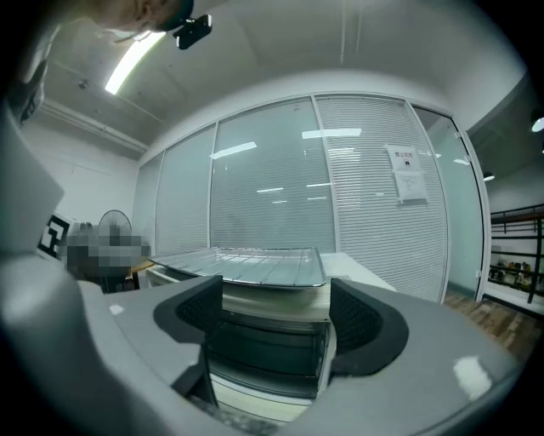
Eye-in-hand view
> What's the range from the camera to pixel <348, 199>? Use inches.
32.6
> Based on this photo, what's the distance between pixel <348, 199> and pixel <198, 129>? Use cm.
182.6
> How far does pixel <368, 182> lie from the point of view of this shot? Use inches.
31.4
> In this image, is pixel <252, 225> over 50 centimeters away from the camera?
yes
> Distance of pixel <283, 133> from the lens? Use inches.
39.8
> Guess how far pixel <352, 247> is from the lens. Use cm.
79.5
